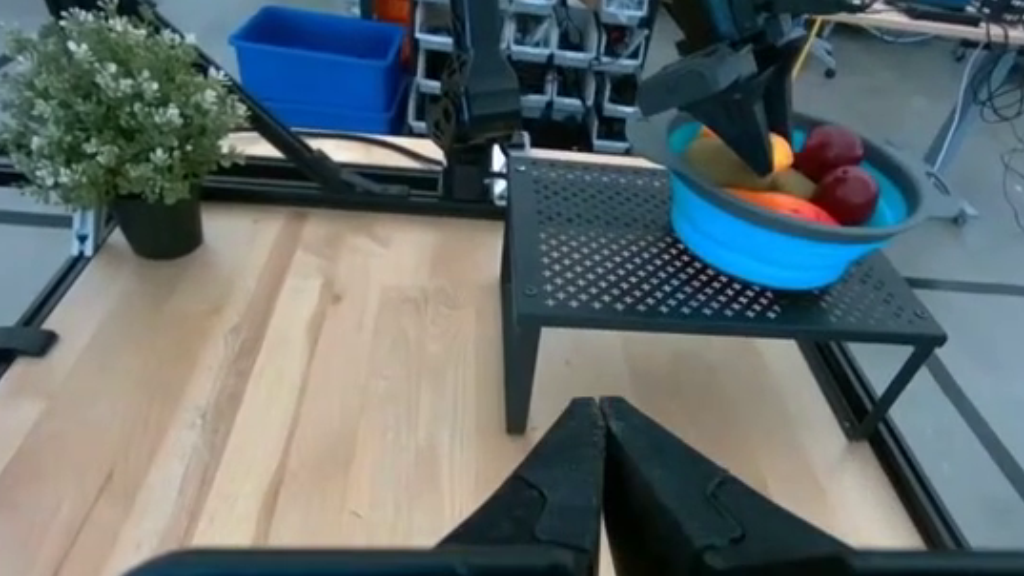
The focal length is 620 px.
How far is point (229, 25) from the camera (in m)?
3.072
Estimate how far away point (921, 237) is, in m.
2.632
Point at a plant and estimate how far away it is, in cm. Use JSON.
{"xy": [113, 102], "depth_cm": 47.1}
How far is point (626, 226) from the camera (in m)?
0.507
